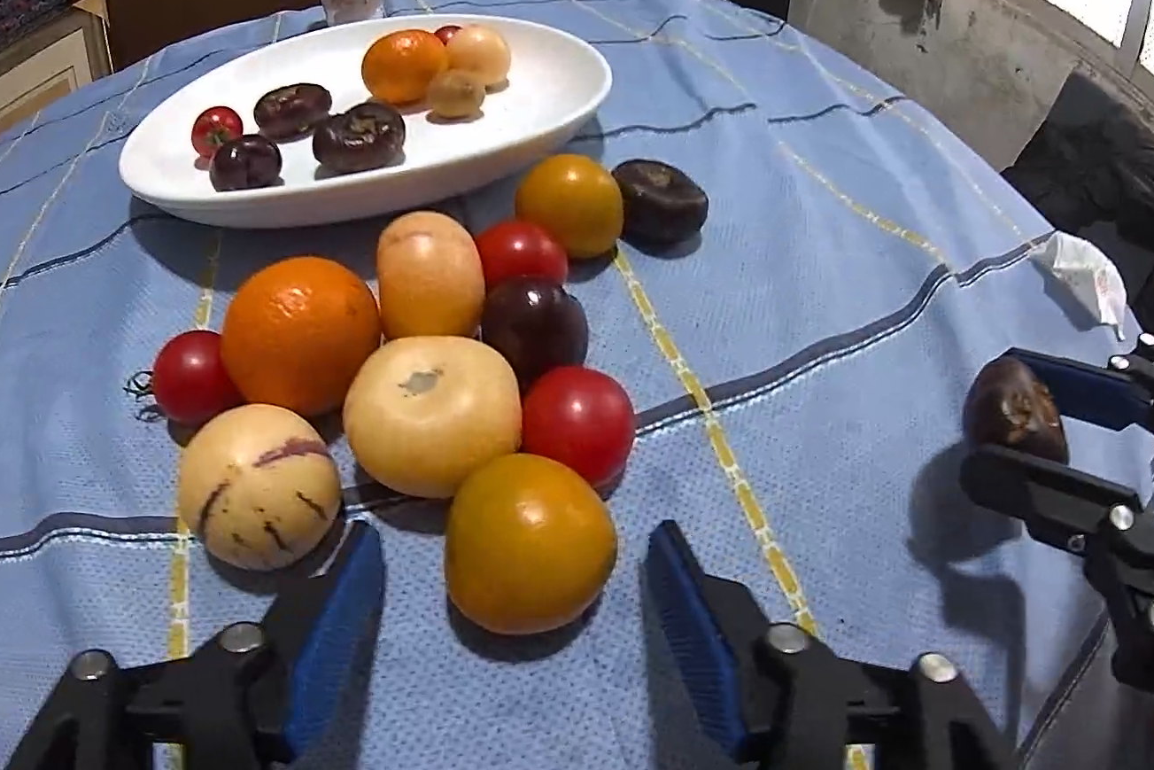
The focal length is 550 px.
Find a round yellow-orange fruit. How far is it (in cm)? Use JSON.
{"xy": [530, 540], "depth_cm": 9.9}
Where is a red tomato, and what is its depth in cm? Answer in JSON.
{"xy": [579, 423], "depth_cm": 12.7}
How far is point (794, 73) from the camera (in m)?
0.341
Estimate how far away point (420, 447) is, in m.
0.119
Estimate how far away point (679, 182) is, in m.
0.199
